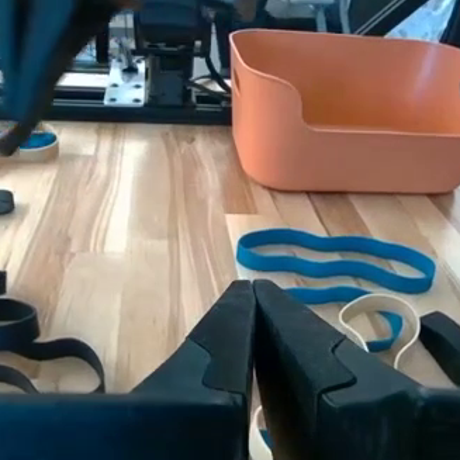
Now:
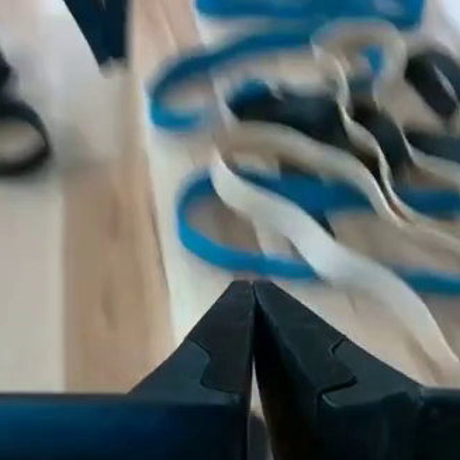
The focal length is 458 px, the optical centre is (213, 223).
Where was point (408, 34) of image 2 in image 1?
[422, 302]
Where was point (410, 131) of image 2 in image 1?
hidden
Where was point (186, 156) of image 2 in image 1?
hidden
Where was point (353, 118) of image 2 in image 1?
hidden
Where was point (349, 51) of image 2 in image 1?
[373, 316]
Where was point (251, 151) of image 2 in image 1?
hidden
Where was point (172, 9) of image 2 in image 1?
[219, 257]
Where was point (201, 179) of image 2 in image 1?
hidden
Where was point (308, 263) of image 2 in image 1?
out of view
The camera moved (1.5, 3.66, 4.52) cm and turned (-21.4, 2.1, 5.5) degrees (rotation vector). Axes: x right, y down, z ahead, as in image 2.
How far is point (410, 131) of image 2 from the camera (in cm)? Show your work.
In image 1: hidden, so can't triangulate
Depth ≈ 22.3 cm
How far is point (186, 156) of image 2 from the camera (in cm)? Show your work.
In image 1: hidden, so can't triangulate
Depth ≈ 23.5 cm
